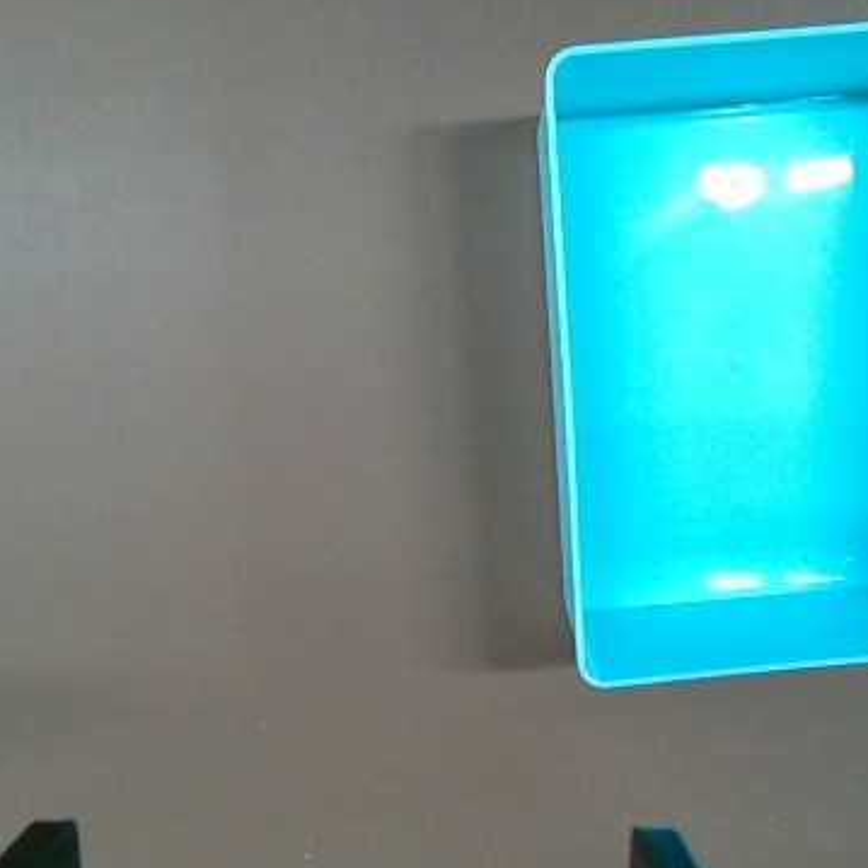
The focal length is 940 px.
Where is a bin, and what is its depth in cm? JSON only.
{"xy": [784, 637], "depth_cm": 53.3}
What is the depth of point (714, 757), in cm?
61.7
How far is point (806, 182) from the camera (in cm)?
54.6
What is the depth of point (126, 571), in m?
0.585
